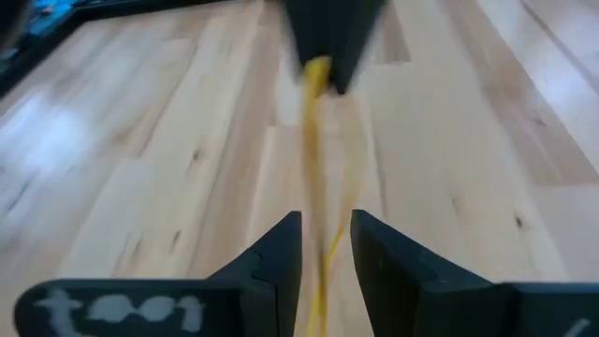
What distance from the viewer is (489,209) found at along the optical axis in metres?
0.18

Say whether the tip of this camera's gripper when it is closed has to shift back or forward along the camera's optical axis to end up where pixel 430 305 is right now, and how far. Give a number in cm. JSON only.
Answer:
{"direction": "back", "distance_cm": 5.4}

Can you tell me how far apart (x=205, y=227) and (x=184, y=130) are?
4.41 inches

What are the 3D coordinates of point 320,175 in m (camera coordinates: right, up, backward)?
(0.014, -0.003, -0.219)

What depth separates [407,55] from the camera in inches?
11.70

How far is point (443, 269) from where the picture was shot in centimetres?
6.4

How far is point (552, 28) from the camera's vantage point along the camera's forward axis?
11.36 inches

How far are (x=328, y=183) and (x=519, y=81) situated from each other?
18.5 centimetres

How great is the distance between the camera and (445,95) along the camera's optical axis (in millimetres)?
252

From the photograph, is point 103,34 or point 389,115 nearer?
point 389,115

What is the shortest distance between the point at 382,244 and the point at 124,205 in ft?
0.72

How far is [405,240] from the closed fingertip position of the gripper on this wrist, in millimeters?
34

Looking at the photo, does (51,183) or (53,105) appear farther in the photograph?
(53,105)

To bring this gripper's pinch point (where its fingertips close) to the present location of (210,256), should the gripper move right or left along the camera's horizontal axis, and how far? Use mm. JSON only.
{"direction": "left", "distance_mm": 68}

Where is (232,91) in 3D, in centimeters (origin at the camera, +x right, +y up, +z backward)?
(-7.0, 8.1, -30.6)

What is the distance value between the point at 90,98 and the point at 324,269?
1.096 feet

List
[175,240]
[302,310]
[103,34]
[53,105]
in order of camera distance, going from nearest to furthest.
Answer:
[302,310] < [175,240] < [53,105] < [103,34]

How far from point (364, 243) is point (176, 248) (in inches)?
6.01

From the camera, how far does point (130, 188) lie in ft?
0.79

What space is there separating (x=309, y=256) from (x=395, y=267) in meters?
0.12

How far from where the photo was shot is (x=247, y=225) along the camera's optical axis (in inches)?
7.96

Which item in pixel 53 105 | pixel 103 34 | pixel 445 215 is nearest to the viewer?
pixel 445 215

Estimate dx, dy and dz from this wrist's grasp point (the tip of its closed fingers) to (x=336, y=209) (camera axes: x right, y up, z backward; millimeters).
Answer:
(13, -6, -90)

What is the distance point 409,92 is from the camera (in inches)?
10.33

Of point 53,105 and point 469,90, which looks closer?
point 469,90

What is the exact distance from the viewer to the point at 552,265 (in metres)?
0.16

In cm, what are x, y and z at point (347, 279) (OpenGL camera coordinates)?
(2.6, -6.0, -16.9)
